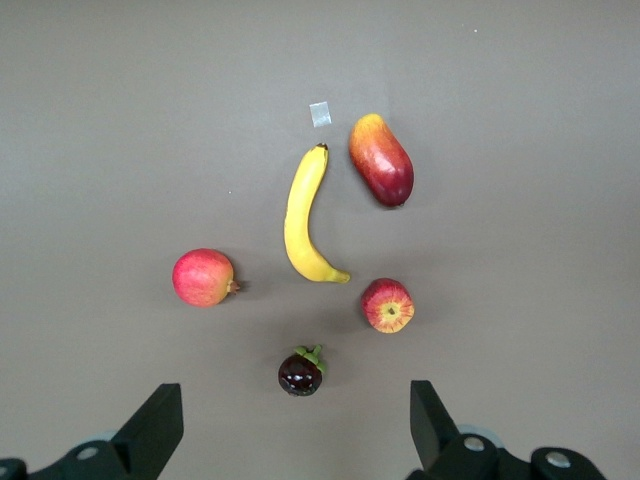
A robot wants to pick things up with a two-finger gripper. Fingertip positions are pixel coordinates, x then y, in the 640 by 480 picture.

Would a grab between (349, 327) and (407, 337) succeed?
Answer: No

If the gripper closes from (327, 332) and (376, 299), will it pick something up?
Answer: No

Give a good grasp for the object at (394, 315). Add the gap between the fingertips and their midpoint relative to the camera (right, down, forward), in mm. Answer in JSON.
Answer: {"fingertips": [[358, 316], [415, 289]], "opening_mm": 84, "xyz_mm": [85, 79, 520]}

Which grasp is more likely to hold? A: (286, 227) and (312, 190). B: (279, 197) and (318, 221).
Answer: B

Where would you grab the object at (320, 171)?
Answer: [[278, 225], [317, 217]]

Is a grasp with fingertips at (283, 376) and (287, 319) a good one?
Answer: No

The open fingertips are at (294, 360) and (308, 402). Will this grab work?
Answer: No

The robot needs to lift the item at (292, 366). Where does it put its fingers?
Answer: [[272, 366], [331, 373]]

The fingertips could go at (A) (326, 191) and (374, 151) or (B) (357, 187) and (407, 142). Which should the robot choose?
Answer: B

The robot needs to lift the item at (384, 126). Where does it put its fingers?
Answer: [[354, 180], [407, 144]]

